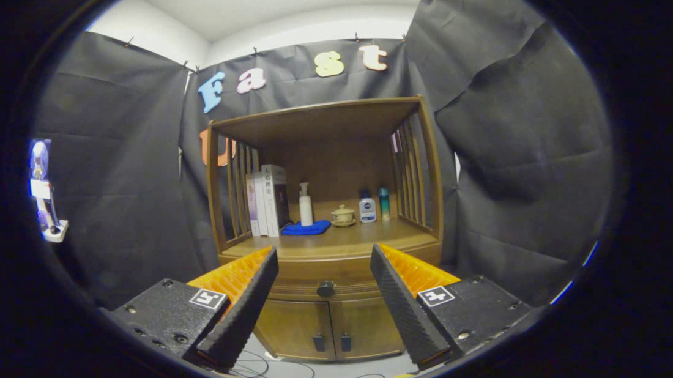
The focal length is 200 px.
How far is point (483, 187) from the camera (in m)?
0.720
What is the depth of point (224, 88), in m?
1.224
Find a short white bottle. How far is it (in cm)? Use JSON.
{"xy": [366, 202], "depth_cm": 69.9}
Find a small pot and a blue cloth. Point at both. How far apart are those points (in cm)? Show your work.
Small pot: pixel (344, 213), depth: about 66.2 cm
Blue cloth: pixel (292, 230), depth: about 61.9 cm
Gap in the image plane: about 18.3 cm
Depth gap = 66.2 - 61.9 = 4.3 cm
Straight-line distance = sqrt(gap in the image plane^2 + depth gap^2) = sqrt(18.3^2 + 4.3^2) = 18.8 cm
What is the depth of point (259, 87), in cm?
120.4
